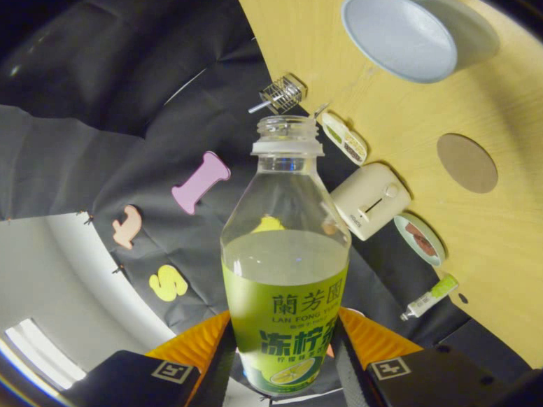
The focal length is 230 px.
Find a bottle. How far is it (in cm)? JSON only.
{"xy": [283, 238], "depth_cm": 8.4}
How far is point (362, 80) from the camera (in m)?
0.32
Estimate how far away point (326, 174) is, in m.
0.77
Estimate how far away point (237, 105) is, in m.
0.79
